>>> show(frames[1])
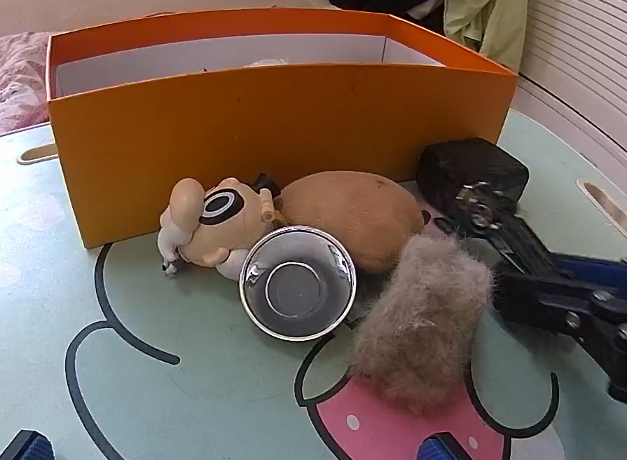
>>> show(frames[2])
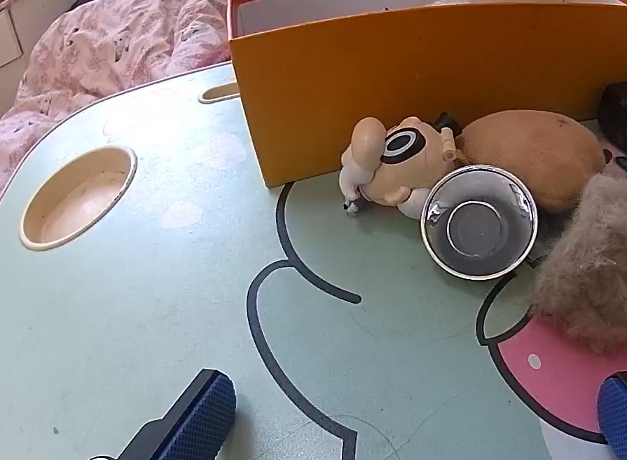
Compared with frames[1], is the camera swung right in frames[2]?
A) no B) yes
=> A
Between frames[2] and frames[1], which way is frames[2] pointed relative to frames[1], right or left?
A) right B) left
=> B
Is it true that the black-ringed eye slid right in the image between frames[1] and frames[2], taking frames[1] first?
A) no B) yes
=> B
